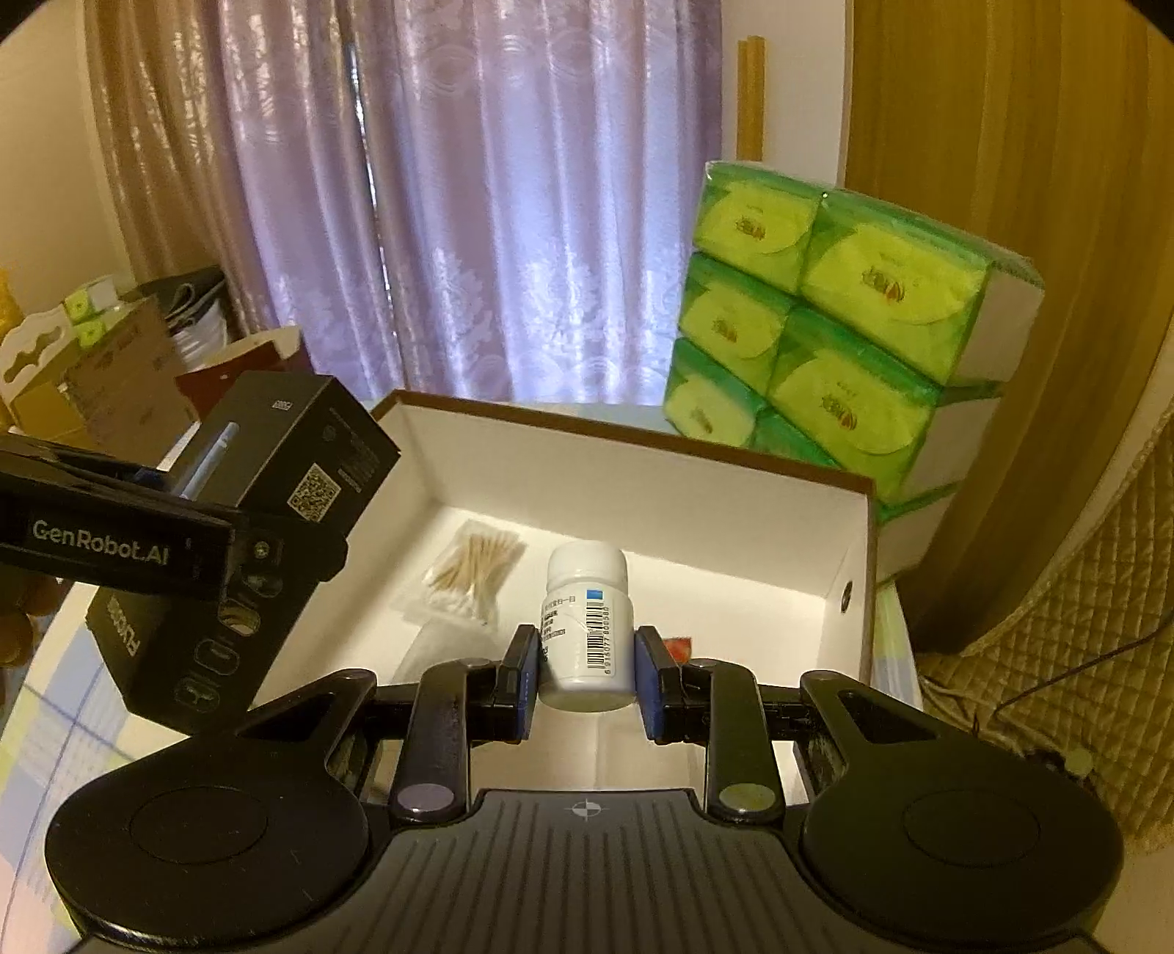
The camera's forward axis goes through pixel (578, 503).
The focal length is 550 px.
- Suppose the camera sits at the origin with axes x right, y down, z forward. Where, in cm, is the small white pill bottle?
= (0.0, 2.4, 13.2)
